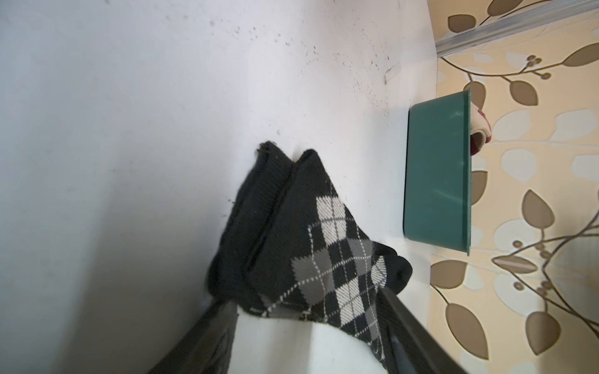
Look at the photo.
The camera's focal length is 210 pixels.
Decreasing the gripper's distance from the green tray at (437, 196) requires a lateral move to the right.
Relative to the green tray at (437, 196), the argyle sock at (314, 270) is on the left in the image.
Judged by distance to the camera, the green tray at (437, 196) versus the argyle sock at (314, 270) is farther.
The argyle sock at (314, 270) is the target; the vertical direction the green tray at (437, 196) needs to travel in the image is down.
